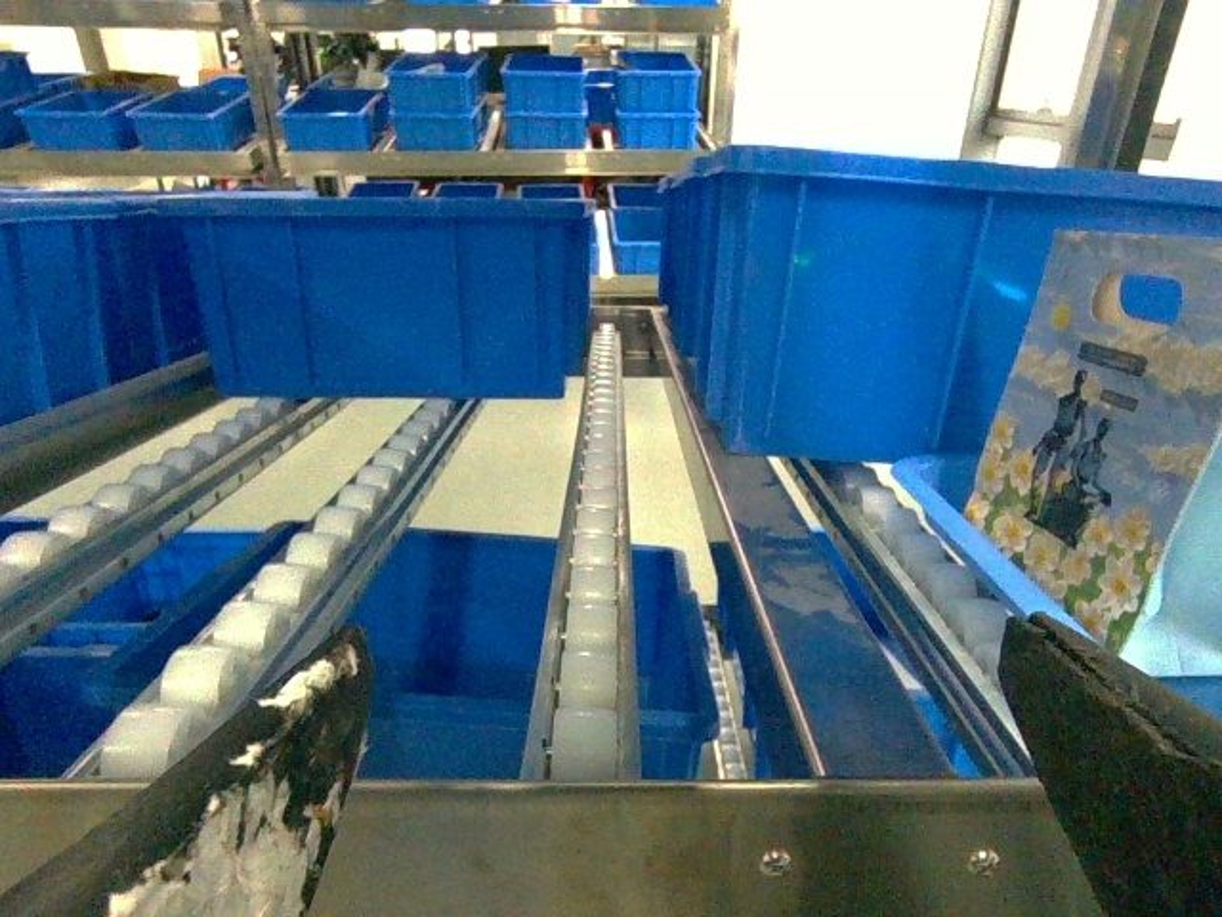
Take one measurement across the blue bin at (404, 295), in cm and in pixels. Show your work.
True span ≈ 33.1 cm
Edges: (199, 295), (589, 295)
Span in pixels = 589 − 199 = 390 px
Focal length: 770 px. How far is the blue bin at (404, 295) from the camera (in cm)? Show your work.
Distance = focal length × true span / span in pixels = 770 × 33.1 / 390 = 65.4 cm
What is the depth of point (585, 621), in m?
0.341
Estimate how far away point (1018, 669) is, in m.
0.099
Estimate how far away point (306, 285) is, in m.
0.644
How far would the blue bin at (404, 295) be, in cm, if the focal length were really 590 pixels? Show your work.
Distance = focal length × true span / span in pixels = 590 × 33.1 / 390 = 50.1 cm
